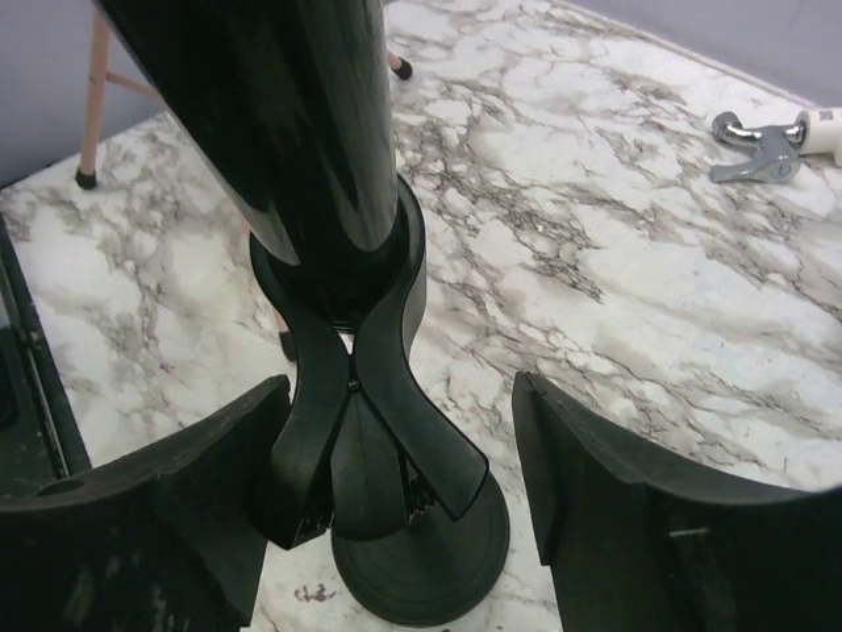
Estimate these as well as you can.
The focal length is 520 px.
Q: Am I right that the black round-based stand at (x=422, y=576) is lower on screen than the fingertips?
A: yep
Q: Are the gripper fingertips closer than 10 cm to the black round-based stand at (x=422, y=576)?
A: nope
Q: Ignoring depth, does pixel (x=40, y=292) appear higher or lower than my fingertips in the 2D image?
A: higher
